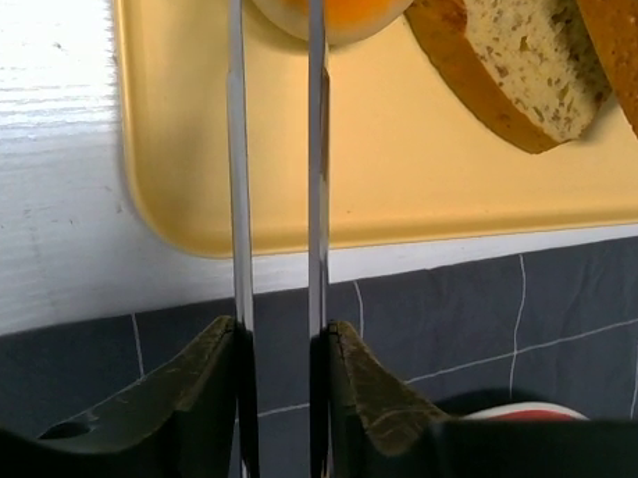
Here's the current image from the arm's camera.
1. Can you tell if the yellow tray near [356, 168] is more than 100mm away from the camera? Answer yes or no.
yes
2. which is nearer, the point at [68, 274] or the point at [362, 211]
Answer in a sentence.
Weighing the point at [68, 274] against the point at [362, 211] for camera distance, the nearer is the point at [68, 274].
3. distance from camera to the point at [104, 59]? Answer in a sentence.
From the viewpoint of this photo, the point at [104, 59] is 197mm away.
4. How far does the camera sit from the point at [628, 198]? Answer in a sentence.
The z-distance from the camera to the point at [628, 198] is 309mm.
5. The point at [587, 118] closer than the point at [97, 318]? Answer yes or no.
no
